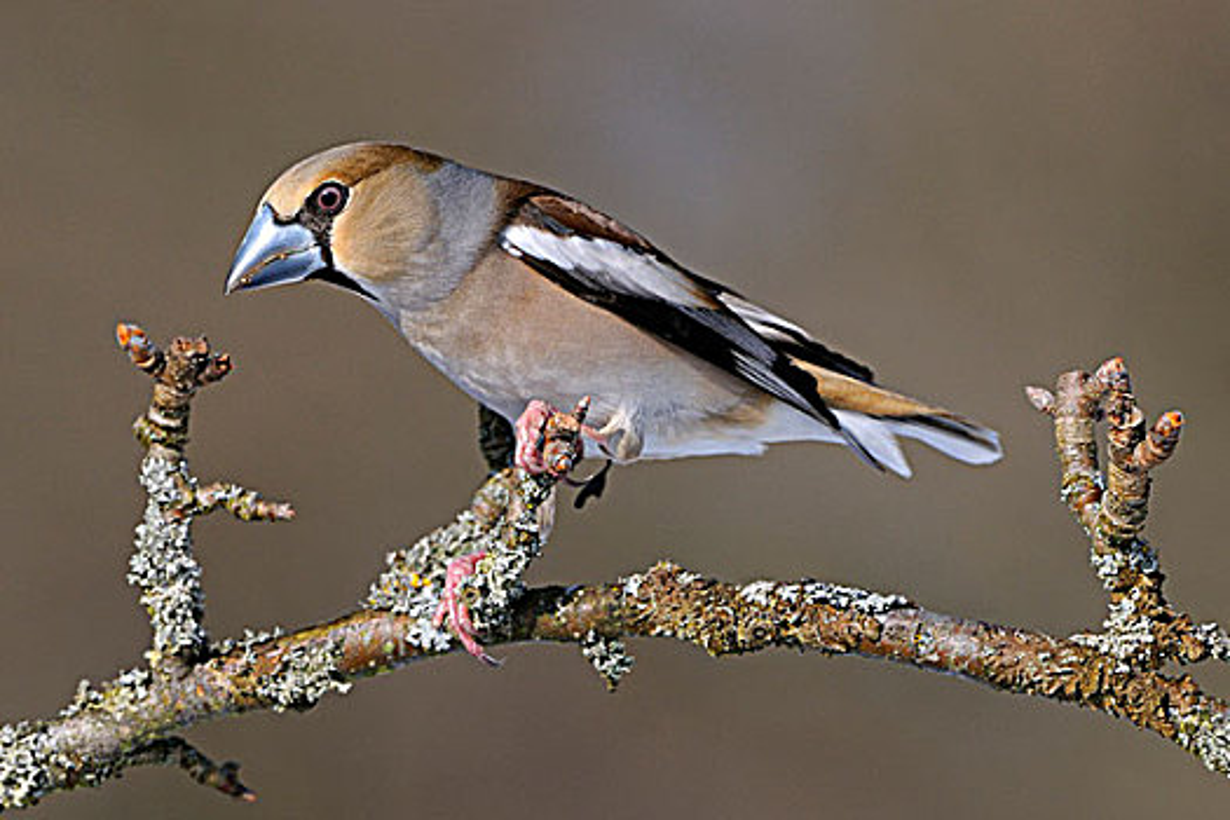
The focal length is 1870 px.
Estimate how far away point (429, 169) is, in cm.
39.2
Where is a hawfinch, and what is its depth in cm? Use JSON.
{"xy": [570, 312], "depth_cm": 39.1}
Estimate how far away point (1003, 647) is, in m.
0.310
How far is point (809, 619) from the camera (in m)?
0.318
